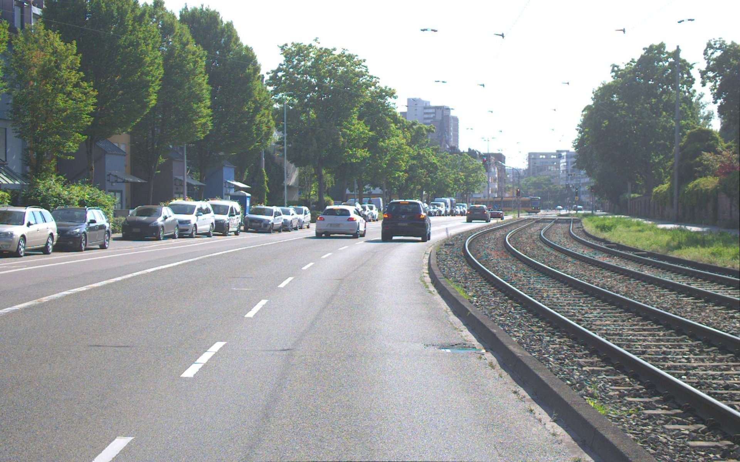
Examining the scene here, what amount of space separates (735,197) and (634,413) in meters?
65.2

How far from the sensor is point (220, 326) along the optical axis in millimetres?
15889

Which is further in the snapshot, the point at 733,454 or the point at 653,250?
the point at 653,250

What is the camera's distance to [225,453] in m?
7.91

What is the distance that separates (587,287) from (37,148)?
41298mm

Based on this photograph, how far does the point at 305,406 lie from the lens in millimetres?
9752

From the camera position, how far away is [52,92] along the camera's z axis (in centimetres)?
5372

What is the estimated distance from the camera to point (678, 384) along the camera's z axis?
10847 millimetres

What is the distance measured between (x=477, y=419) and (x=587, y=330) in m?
6.09

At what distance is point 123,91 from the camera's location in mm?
60728

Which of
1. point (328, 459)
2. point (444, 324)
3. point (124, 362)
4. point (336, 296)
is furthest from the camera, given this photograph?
point (336, 296)

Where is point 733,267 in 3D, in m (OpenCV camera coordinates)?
(8.07, 0.90, 29.14)

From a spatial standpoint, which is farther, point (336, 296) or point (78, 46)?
point (78, 46)

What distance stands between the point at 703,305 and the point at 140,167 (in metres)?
60.8

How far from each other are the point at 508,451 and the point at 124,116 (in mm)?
54833

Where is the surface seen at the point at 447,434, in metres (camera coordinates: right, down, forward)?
(0.53, 1.37, 8.78)

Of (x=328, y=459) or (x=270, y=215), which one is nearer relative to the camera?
(x=328, y=459)

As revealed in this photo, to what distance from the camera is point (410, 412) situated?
9546 mm

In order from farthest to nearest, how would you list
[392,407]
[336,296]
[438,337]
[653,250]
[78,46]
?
1. [78,46]
2. [653,250]
3. [336,296]
4. [438,337]
5. [392,407]

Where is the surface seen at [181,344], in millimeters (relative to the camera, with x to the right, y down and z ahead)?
(-1976, 1245, 14003)

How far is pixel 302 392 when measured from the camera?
10.5 metres

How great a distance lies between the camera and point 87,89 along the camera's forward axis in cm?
5509

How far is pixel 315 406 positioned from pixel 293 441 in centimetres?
144
